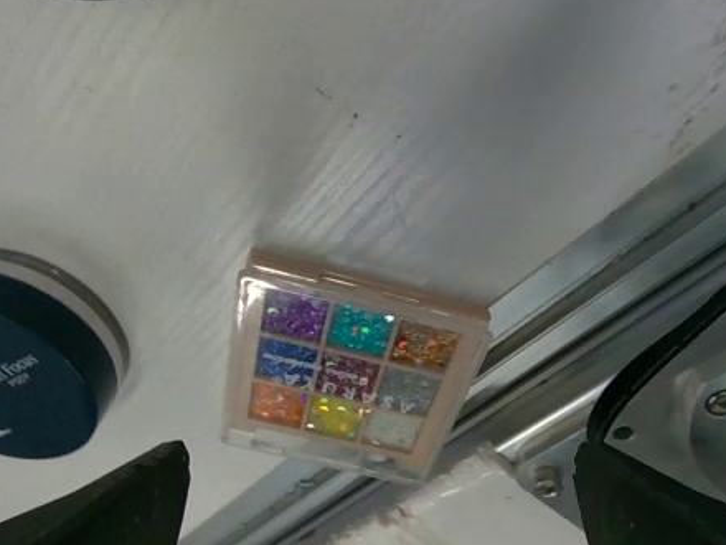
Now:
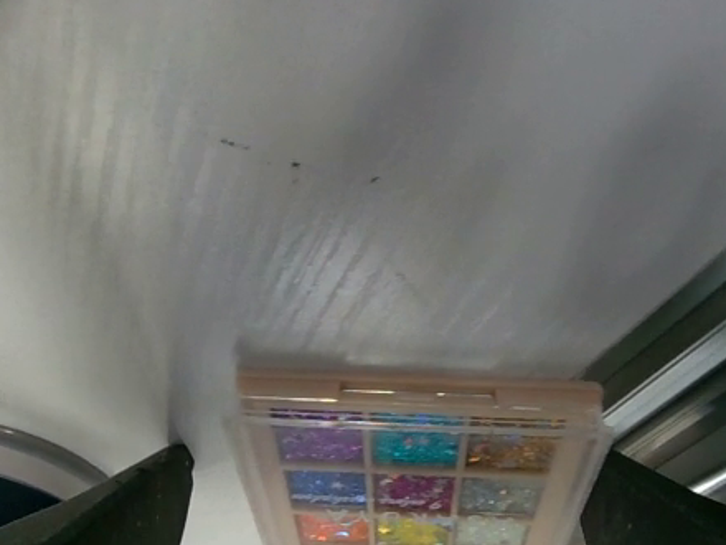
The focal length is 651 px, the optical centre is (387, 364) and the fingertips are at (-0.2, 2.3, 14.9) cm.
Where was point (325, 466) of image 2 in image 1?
[291, 338]
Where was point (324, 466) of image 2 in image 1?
[290, 338]
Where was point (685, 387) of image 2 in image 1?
[554, 351]
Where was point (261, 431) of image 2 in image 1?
[256, 296]
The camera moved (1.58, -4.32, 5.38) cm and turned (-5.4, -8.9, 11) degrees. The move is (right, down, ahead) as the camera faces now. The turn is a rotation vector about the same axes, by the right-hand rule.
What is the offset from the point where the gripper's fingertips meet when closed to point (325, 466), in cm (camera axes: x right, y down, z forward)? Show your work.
Match in image 1: (291, 338)
Lens distortion: small
Without the rotation = (291, 338) rotated by (5.4, 8.9, -11) degrees = (383, 286)
Disparity in y = 286 - 466 = -180 px
Pixels from centre = 286 - 364 = -78 px
Depth = (focal length × move down - pixels from centre × move ahead) / disparity = (651 × (-4.32) - (-78) × 5.38) / (-180) = (-2812.32 - (-419.64)) / (-180) = -2392.68 / (-180) = 13.3 cm
Right of the camera = (x - centre x) × depth / focal length = (325 - 387) × 13.3 / 651 = -1.3 cm
Down from the camera = (y - centre y) × depth / focal length = (466 - 364) × 13.3 / 651 = 2.1 cm
Offset = (right, down, depth) - fingertips = (-1.3, 2.1, 13.3) - (-0.2, 2.3, 14.9) = (-1.1, -0.2, -1.6) cm
Between the fingers? maybe
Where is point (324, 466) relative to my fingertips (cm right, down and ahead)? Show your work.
Match in image 1: (290, 338)
Lens distortion: small
Without the rotation = (290, 338) rotated by (5.4, 8.9, -11) degrees = (382, 286)
Disparity in y = 286 - 466 = -180 px
Pixels from centre = 286 - 364 = -78 px
Depth = (focal length × move down - pixels from centre × move ahead) / disparity = (651 × (-4.32) - (-78) × 5.38) / (-180) = (-2812.32 - (-419.64)) / (-180) = -2392.68 / (-180) = 13.3 cm
Right of the camera = (x - centre x) × depth / focal length = (324 - 387) × 13.3 / 651 = -1.3 cm
Down from the camera = (y - centre y) × depth / focal length = (466 - 364) × 13.3 / 651 = 2.1 cm
Offset = (right, down, depth) - fingertips = (-1.3, 2.1, 13.3) - (-0.2, 2.3, 14.9) = (-1.1, -0.2, -1.6) cm
Between the fingers? maybe
